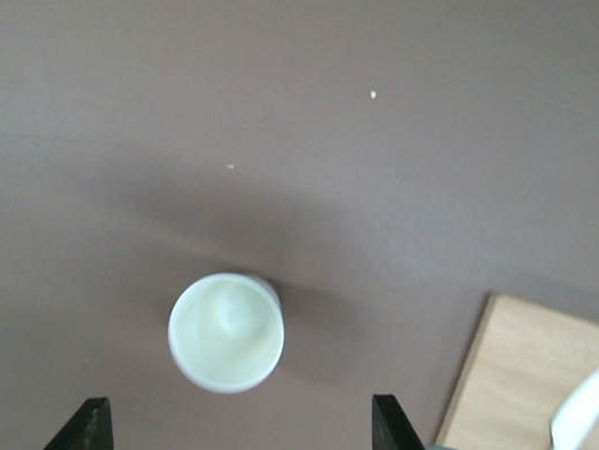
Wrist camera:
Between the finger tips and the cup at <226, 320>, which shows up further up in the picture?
In the picture, the cup at <226, 320> appears further up.
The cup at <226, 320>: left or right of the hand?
Left for the cup at <226, 320>.
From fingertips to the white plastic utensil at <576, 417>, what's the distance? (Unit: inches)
I'd put it at 11.8 inches.
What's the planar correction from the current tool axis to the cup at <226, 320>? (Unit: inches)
Move the gripper 0.9 inches to the left and 1.0 inches down.
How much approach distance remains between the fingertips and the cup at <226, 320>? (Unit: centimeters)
19.2 centimeters or so.
